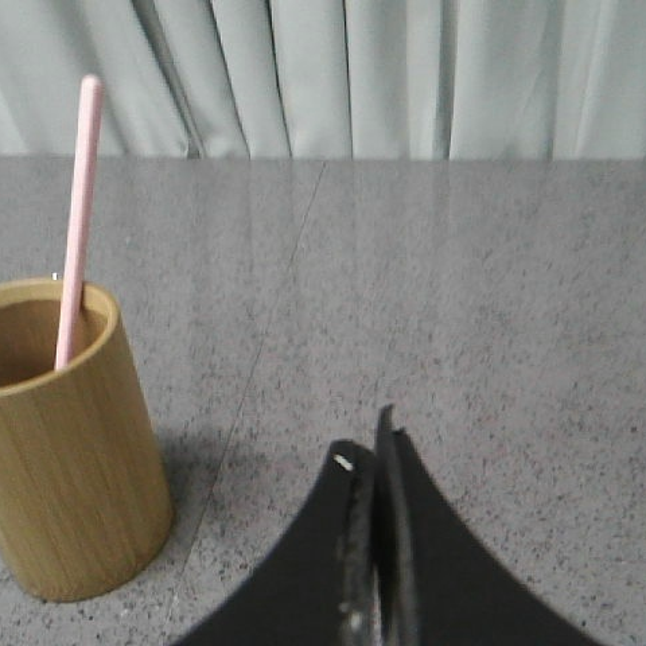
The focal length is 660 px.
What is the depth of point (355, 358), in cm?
45.3
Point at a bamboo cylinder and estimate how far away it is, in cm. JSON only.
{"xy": [54, 454], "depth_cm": 25.9}
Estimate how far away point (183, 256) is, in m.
0.576
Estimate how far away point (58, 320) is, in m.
0.310
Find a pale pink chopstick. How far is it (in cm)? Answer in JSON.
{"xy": [92, 88], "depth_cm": 27.6}
